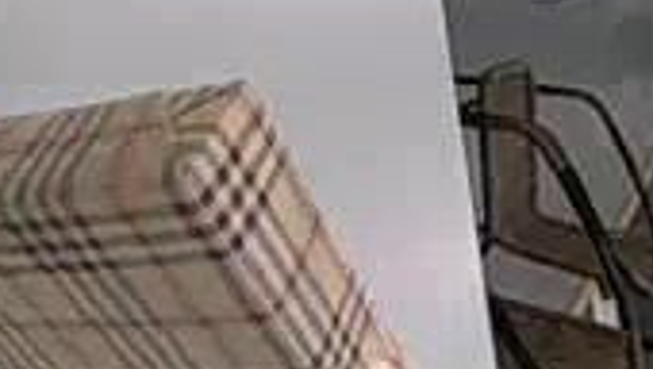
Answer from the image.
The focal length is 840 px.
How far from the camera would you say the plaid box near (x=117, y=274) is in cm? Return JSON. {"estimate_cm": 18.1}
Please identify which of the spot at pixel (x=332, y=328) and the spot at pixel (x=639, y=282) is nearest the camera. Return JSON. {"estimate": "spot at pixel (x=332, y=328)"}
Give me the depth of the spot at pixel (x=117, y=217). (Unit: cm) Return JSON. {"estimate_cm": 16.8}
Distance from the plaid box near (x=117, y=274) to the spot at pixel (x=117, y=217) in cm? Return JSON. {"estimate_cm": 1.8}
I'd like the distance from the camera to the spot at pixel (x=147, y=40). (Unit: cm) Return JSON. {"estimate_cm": 30.7}
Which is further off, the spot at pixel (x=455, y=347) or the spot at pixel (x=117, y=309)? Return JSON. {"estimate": "spot at pixel (x=455, y=347)"}
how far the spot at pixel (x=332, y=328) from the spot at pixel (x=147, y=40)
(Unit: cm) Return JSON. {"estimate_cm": 15.7}
